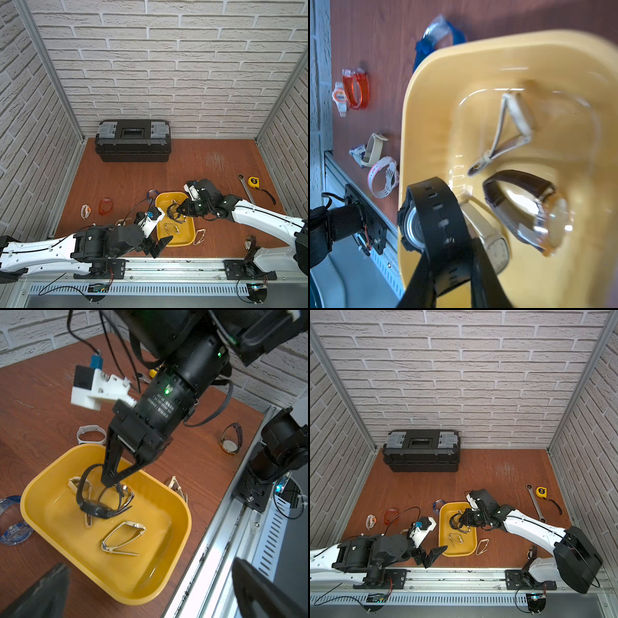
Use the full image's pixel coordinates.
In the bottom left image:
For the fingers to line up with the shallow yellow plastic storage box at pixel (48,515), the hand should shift 180mm left.
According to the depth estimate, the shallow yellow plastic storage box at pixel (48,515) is 298mm from the camera.
